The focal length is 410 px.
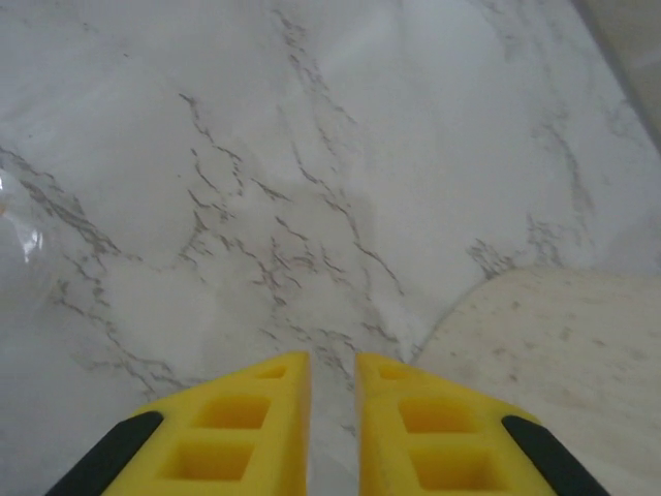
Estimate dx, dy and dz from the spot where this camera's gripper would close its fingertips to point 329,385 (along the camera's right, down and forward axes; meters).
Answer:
(-0.001, 0.029, 0.075)

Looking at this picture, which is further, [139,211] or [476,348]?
[476,348]

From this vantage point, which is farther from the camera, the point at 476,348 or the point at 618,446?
the point at 476,348

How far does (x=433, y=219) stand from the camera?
19.5 cm

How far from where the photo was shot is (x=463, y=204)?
206mm

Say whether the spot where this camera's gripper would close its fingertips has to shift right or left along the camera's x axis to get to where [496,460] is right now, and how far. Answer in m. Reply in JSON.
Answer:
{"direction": "right", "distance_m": 0.022}

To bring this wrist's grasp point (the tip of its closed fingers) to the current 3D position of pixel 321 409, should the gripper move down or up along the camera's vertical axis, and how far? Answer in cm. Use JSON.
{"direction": "down", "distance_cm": 3.9}

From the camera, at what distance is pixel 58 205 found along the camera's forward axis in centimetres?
11.3

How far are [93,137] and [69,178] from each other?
1.3cm

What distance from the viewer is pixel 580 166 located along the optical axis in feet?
0.872

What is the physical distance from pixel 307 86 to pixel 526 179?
5.85 inches

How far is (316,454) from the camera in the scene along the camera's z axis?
17.0 cm

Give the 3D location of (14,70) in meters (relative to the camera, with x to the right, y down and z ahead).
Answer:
(-0.083, -0.046, 0.106)

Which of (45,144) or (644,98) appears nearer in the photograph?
(45,144)

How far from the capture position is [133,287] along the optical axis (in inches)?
4.96

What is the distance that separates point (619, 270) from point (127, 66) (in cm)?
35.0

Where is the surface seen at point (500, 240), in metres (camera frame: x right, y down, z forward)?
(0.096, -0.003, 0.225)

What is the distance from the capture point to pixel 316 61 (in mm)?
154

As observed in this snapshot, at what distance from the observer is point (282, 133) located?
14.9cm

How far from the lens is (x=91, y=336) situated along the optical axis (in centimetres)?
12.1

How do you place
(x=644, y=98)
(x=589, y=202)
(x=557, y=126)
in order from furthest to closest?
(x=644, y=98)
(x=589, y=202)
(x=557, y=126)

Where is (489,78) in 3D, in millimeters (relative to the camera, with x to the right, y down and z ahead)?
(83, -87, 208)

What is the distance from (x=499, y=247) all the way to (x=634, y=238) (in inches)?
6.98

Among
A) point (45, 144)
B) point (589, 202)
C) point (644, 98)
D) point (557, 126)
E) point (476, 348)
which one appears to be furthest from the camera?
point (644, 98)

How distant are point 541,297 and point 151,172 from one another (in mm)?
170

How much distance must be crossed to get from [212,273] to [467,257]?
0.133 m

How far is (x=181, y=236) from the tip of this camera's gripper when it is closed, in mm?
70
